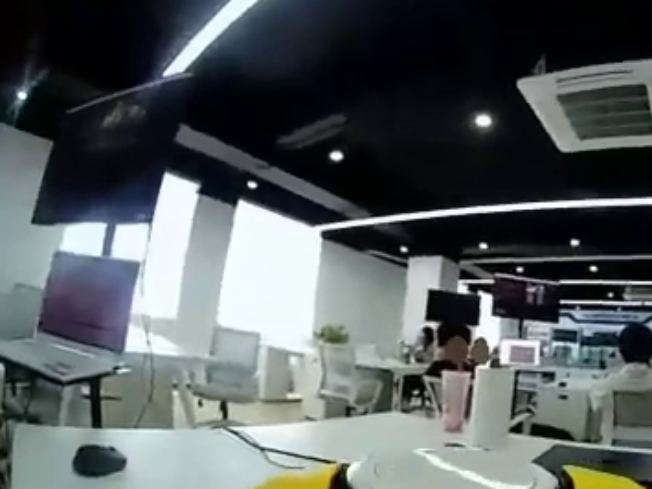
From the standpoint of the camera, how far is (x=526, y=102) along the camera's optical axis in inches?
99.88

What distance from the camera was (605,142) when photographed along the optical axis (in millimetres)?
2222

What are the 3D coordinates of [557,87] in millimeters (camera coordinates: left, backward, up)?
(-1311, -1921, 1020)

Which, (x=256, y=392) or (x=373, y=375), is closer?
(x=256, y=392)

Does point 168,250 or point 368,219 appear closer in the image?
point 168,250

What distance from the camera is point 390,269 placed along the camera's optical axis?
6635mm

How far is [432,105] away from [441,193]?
1689mm

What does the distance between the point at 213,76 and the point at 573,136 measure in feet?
9.82

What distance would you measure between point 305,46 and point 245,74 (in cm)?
68.7

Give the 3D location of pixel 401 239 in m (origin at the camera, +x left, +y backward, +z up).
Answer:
(-1.200, -6.127, 0.077)

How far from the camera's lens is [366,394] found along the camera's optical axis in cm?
338.6

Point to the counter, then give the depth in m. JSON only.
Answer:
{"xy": [188, 484], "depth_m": 0.483}

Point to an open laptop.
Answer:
[78,318]

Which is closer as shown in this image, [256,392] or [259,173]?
[256,392]

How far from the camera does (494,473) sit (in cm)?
8.4

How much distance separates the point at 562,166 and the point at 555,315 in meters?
1.48

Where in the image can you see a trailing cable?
(269, 453)

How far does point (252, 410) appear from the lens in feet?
12.10

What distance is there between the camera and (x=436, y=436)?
0.91m

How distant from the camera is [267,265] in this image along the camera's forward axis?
556.4 centimetres

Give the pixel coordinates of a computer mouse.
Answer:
(100, 460)
